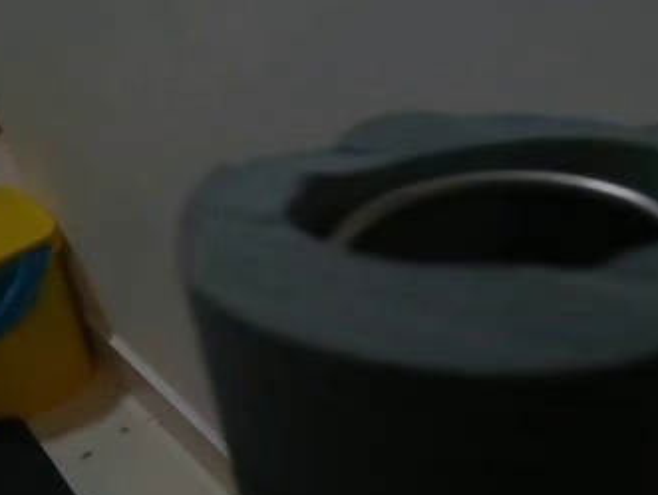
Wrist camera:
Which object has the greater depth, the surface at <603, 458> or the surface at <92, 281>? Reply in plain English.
The surface at <92, 281> is the more distant one.
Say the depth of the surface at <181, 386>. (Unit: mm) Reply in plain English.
Looks like 1021mm.
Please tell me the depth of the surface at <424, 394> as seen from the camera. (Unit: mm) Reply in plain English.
I'd say 72mm.
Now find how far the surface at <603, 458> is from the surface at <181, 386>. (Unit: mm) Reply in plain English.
Around 975mm.
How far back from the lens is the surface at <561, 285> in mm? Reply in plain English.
I'd estimate 82mm.
